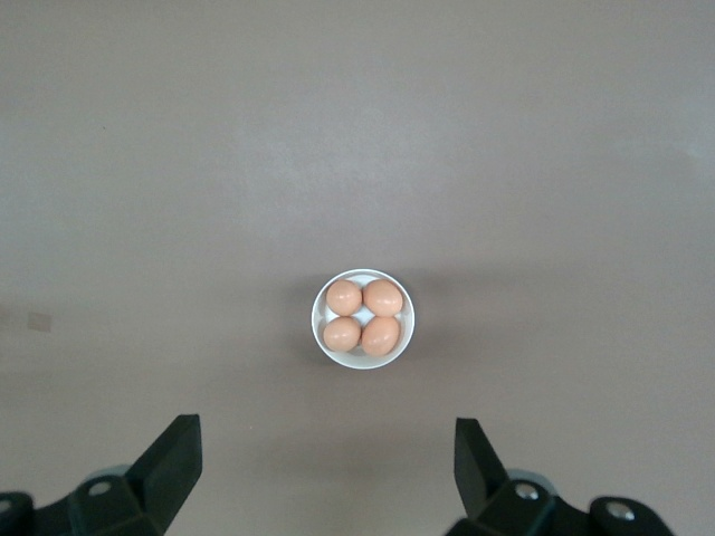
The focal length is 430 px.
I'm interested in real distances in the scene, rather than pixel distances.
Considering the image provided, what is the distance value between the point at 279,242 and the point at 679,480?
621mm

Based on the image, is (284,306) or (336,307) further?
(284,306)

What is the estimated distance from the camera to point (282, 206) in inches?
21.00

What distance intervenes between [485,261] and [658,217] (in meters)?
0.22

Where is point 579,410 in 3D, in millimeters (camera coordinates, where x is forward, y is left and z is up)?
(567, -289, -186)

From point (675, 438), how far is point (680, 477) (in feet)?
0.19

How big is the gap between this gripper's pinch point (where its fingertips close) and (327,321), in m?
0.36

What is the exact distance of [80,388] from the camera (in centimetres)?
56.3

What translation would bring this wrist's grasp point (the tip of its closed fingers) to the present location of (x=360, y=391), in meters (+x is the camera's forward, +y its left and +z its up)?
(0.400, -0.011, -0.099)

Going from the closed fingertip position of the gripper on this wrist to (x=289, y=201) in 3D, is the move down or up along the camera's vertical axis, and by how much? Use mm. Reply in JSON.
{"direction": "up", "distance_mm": 144}

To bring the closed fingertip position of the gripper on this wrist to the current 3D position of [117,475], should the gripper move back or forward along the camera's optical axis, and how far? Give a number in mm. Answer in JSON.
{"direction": "back", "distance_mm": 51}

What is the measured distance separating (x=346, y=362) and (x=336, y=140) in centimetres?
26.8

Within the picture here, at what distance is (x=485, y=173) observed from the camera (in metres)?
0.53

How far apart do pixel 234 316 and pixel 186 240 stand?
112 millimetres

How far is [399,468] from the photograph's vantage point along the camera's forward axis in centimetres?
57.7

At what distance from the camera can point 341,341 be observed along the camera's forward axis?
504 mm

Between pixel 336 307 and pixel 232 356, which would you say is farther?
pixel 232 356

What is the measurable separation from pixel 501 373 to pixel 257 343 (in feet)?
1.04

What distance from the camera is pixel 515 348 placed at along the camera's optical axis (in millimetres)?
557

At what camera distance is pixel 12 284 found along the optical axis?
0.55 meters

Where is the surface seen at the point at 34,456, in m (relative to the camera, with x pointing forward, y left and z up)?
(0.574, 0.437, -0.250)

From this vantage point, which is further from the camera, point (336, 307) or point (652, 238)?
point (652, 238)

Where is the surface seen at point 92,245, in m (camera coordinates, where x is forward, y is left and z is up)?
(0.540, 0.337, 0.031)

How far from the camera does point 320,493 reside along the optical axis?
1.907ft

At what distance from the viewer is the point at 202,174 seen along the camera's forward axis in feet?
1.74
